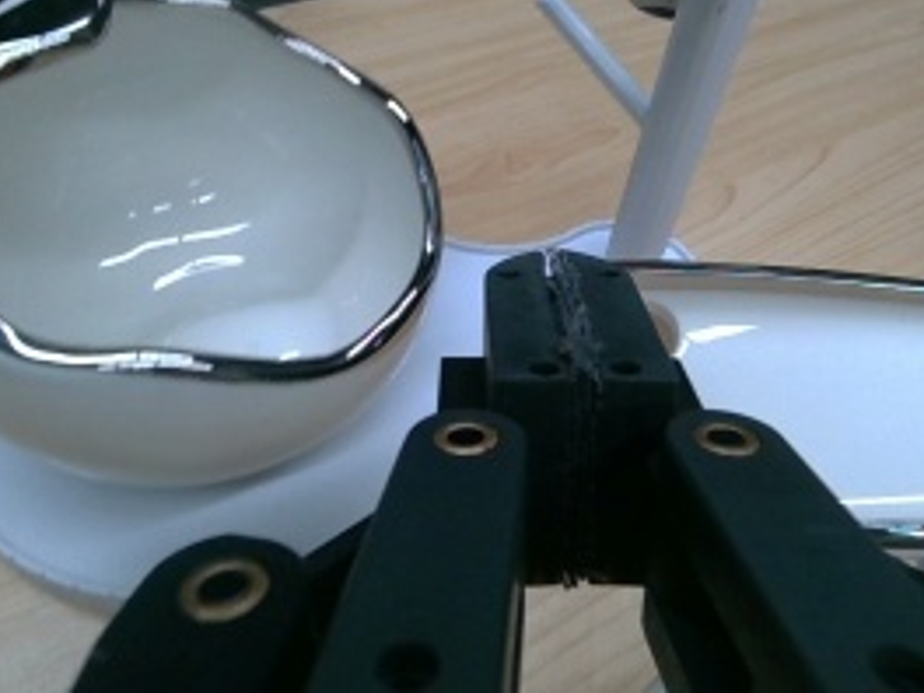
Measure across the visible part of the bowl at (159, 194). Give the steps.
Real span ≈ 13.0 cm
Edges: (42, 452), (260, 17)
Span in pixels = sqrt((260 - 42)^2 + (452 - 17)^2) = 487 px
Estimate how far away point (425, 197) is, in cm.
21.5
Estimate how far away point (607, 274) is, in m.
0.11
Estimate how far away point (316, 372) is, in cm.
17.5
